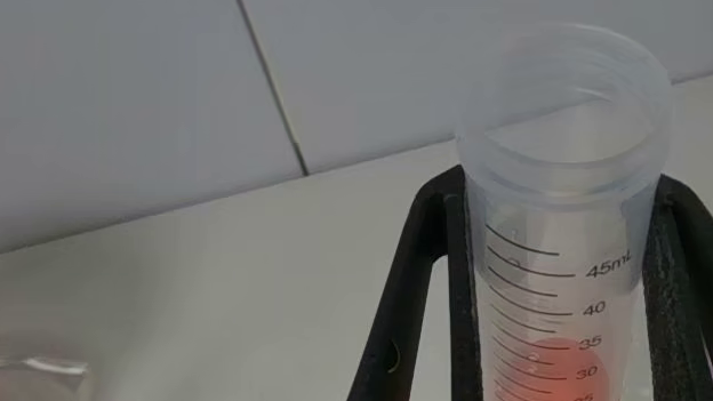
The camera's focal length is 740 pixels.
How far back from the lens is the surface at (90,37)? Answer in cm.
Roughly 41 cm from the viewpoint.
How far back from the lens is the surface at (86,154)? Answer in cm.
Roughly 47 cm from the viewpoint.
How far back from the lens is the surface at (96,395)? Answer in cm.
Roughly 41 cm from the viewpoint.
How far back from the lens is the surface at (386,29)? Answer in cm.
Roughly 43 cm from the viewpoint.
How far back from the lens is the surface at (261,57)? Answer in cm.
Roughly 43 cm from the viewpoint.
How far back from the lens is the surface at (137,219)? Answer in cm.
Roughly 50 cm from the viewpoint.
